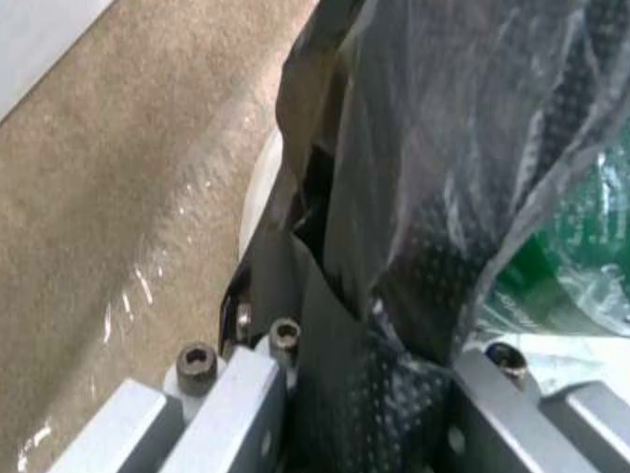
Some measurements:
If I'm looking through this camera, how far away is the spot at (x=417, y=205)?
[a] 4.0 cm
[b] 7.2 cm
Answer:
b
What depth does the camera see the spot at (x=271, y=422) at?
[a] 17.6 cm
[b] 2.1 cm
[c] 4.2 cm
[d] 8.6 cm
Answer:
d
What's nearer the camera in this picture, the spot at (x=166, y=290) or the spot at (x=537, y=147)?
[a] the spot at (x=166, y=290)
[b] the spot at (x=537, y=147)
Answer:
b
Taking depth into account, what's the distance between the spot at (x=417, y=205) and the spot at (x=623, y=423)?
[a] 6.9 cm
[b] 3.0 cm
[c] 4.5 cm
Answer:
c
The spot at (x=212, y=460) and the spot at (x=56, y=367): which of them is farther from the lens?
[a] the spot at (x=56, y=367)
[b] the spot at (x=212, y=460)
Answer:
a
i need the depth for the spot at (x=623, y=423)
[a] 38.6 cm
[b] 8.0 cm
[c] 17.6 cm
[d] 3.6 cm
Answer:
b
